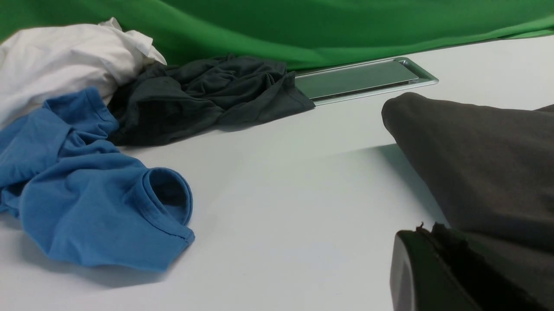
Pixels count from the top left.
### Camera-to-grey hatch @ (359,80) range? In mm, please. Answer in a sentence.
The photo places the grey hatch @ (359,80) at a depth of 590 mm.

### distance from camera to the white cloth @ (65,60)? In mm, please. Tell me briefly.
The white cloth @ (65,60) sits 464 mm from the camera.

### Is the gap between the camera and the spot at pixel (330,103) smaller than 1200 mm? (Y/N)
Y

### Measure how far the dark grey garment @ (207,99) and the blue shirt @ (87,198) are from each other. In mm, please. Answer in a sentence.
A straight line from the dark grey garment @ (207,99) to the blue shirt @ (87,198) would be 214 mm long.

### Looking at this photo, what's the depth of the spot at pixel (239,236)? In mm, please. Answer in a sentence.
The range from the camera to the spot at pixel (239,236) is 345 mm.

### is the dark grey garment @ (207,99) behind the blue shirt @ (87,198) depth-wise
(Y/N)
Y

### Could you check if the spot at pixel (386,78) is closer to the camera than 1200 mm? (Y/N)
Y

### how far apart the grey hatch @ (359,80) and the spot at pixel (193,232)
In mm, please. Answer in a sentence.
Going straight from the grey hatch @ (359,80) to the spot at pixel (193,232) covers 366 mm.

